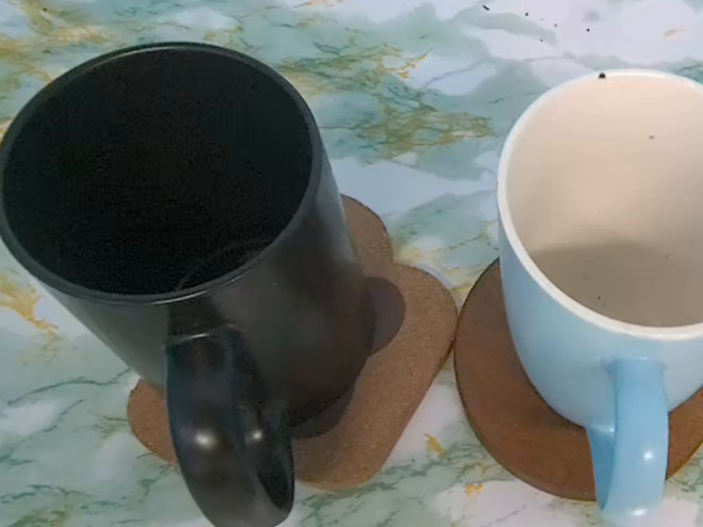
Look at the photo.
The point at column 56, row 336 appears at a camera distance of 32.9 cm.
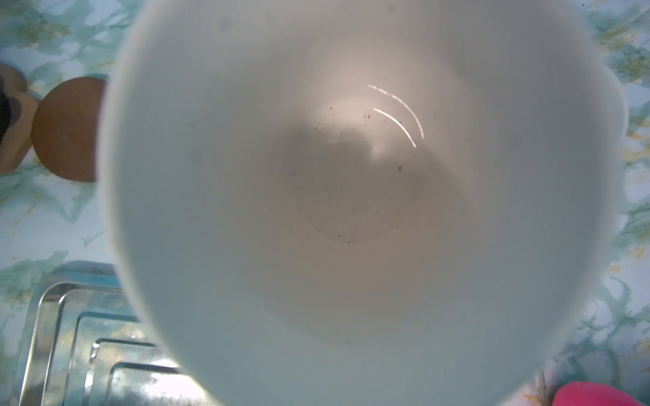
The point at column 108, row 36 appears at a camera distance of 26.7 cm.
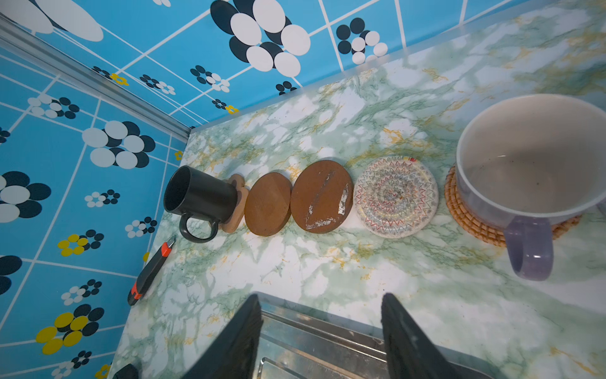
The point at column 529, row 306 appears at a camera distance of 18.7 cm.
